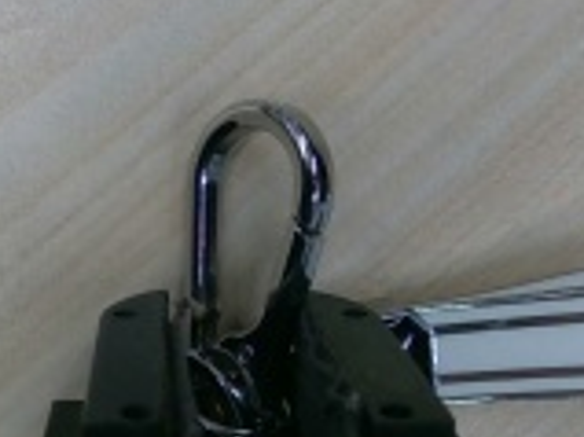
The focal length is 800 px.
Point to a chrome carabiner clip, then give the depth in cm.
x=258, y=222, 11.2 cm
